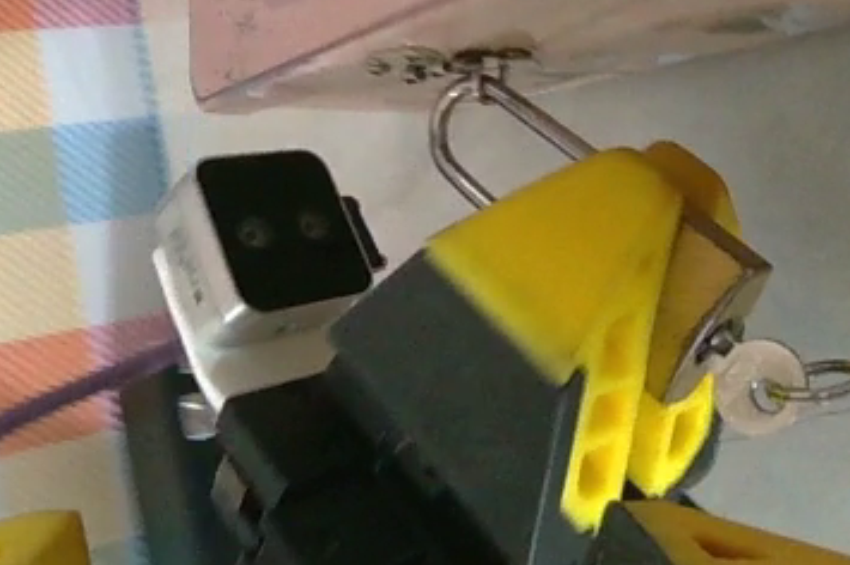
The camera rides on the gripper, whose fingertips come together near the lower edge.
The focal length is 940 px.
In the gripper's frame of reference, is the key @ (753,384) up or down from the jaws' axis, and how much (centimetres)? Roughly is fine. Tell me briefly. It's 2 centimetres down in the gripper's frame.
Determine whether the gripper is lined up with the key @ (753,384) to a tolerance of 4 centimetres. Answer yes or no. no
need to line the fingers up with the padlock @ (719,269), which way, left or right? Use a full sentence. To center on the padlock @ (719,269), the arm must translate right.
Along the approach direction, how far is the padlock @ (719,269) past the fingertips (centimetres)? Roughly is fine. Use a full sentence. The approach depth from the fingertips to the padlock @ (719,269) is about 6 centimetres.
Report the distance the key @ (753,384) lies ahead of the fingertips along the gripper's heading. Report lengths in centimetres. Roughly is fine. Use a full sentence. The approach-axis offset between the TCP and the key @ (753,384) is 5 centimetres.
